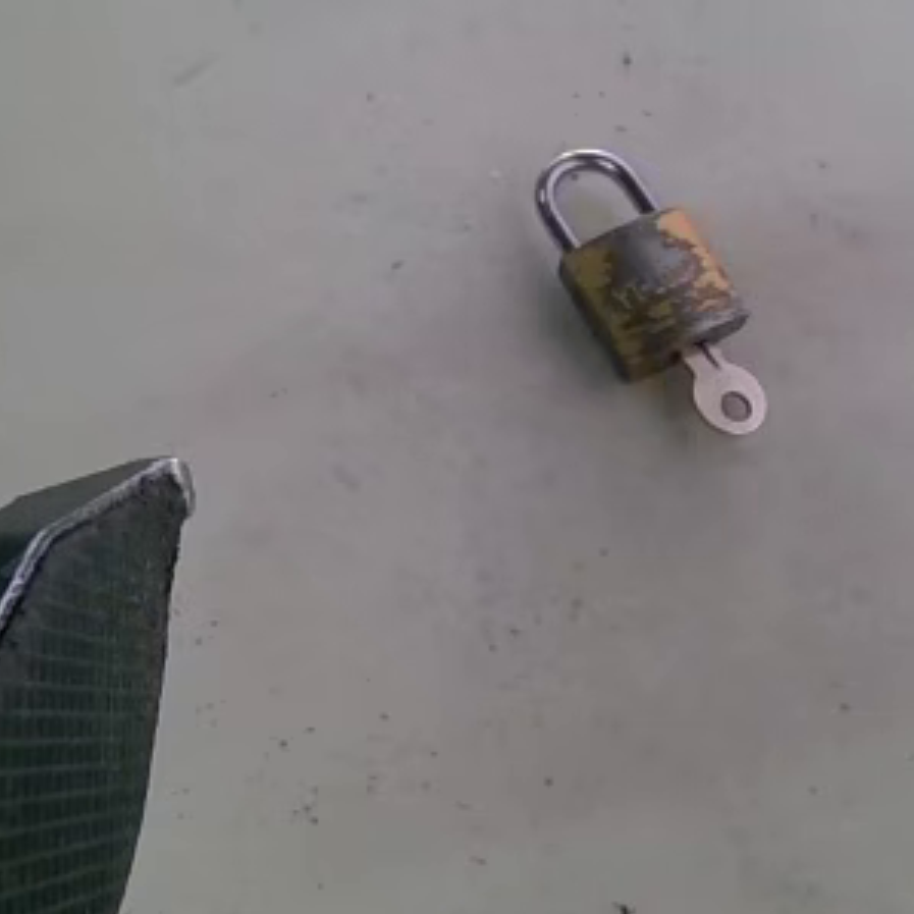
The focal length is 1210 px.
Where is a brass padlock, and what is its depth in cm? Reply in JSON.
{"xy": [658, 304], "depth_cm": 20.1}
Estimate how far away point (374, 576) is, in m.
0.188
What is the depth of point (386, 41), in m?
0.229
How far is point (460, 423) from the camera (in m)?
0.200
